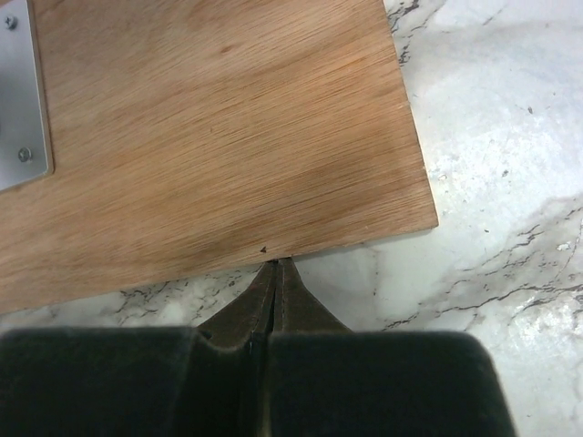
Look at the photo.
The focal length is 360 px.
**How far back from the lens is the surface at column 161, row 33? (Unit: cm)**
16.2 cm

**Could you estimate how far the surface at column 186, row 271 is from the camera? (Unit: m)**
0.154 m

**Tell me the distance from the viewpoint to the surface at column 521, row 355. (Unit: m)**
0.124 m

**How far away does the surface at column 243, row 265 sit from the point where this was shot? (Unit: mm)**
147 mm

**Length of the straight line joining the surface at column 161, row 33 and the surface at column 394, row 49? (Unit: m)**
0.105 m

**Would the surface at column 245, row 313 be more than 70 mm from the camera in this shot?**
yes

